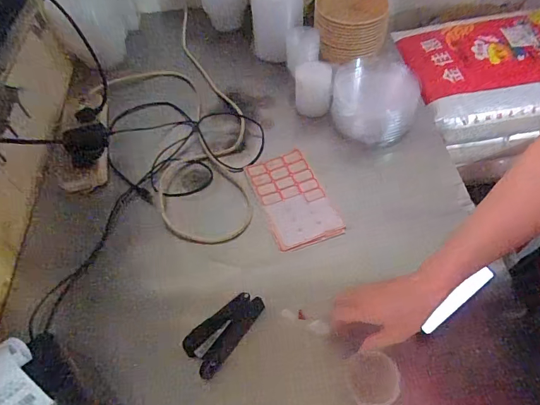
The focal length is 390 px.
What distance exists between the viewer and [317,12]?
824 mm

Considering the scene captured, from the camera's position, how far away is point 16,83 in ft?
2.35

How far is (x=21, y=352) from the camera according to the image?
45.0 centimetres

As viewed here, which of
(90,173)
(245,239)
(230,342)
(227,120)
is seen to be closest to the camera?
(230,342)

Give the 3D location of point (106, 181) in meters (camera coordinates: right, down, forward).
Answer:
(-0.307, -0.039, 0.744)

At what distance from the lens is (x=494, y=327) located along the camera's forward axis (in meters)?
0.46

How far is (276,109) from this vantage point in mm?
815

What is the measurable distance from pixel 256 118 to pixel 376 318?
0.49m

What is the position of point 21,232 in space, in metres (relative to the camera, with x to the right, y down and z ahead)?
(-0.418, 0.050, 0.676)

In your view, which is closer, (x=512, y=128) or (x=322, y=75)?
(x=322, y=75)

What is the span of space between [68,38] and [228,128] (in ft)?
1.14

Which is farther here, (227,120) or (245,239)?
(227,120)

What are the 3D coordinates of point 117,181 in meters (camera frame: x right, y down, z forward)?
(-0.289, -0.041, 0.750)

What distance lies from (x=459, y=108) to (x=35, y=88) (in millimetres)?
870

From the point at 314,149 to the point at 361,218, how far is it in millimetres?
179

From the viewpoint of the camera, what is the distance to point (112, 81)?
856 mm

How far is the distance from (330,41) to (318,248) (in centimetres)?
44.5

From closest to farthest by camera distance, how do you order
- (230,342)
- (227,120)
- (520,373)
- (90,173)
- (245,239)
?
(520,373) < (230,342) < (245,239) < (90,173) < (227,120)

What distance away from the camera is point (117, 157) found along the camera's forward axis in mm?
746

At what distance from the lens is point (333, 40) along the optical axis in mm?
805

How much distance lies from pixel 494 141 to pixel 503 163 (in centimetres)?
19.7

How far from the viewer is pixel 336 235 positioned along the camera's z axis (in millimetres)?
659

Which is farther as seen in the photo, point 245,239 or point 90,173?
point 90,173
